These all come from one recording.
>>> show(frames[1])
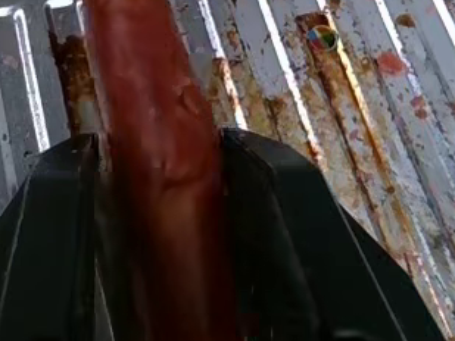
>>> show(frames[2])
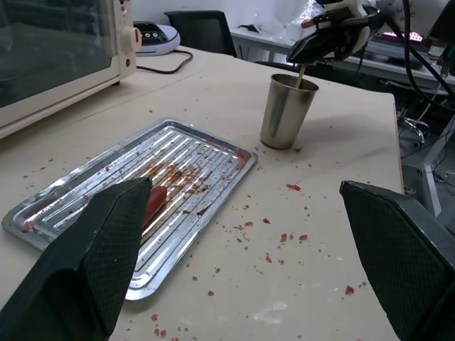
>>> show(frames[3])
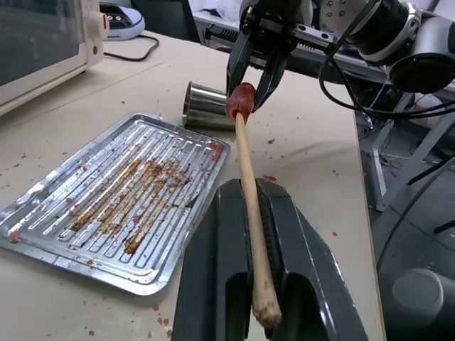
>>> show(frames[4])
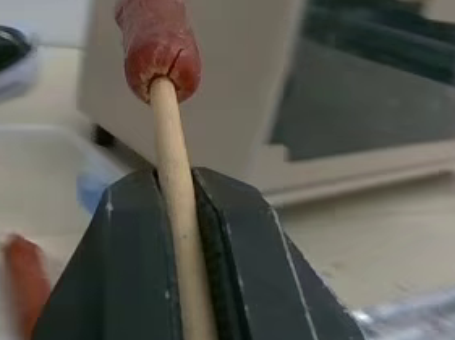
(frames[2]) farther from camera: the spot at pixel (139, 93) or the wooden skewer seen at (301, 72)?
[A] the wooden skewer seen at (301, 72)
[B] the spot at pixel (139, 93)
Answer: B
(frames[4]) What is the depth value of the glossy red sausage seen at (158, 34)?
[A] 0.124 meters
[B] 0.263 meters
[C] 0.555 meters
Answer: A
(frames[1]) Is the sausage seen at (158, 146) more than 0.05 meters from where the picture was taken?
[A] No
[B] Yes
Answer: B
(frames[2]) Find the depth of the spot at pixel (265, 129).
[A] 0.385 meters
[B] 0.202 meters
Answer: A
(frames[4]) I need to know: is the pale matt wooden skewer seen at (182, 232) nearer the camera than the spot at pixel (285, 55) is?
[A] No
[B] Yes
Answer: B
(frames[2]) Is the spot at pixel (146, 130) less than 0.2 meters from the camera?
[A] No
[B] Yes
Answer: A
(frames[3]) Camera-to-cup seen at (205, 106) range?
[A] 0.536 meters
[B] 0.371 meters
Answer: B
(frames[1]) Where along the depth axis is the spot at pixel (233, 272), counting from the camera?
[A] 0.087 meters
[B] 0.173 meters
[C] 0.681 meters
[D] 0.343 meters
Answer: A
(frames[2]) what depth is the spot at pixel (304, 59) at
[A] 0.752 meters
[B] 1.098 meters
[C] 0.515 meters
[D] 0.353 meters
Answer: D
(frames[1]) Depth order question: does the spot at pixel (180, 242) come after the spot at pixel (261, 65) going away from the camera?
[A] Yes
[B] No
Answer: B
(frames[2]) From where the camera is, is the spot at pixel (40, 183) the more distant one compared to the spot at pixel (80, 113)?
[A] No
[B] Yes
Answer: A
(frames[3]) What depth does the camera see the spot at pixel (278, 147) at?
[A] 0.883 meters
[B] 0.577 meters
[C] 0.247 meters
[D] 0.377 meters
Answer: D
